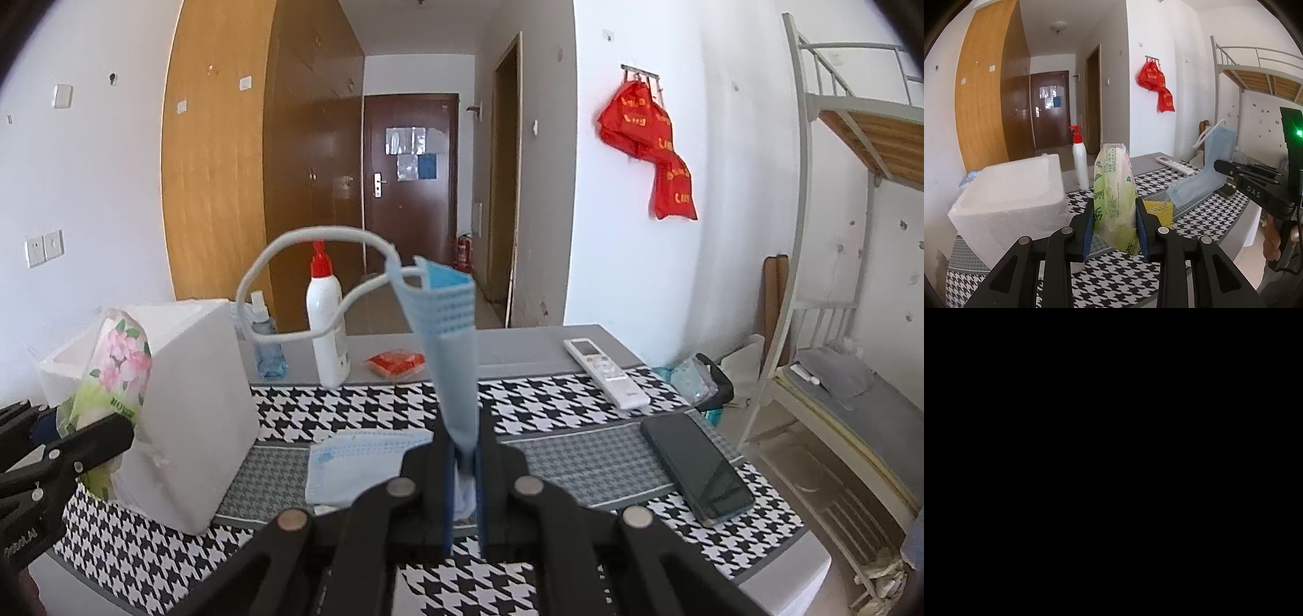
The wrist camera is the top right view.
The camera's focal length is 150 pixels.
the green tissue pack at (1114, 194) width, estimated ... 3.1 cm
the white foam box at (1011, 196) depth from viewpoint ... 14.0 cm
